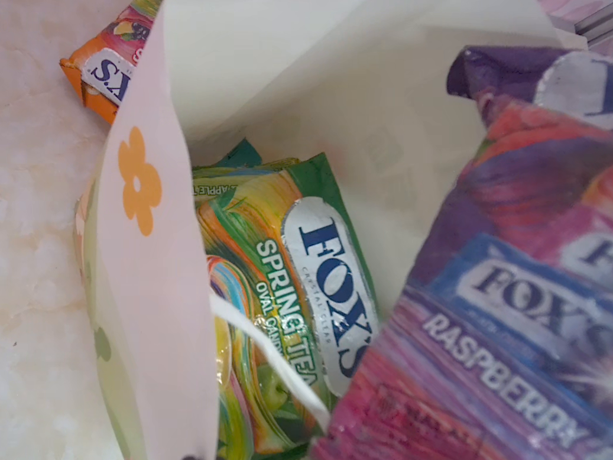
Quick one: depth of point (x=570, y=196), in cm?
10.4 cm
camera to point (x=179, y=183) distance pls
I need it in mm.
78 mm
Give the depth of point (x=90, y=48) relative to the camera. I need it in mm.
293 mm
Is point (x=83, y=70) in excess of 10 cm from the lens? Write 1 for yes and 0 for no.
1
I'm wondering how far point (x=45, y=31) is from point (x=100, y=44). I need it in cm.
5.1 cm
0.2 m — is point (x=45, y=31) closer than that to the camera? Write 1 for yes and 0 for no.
0
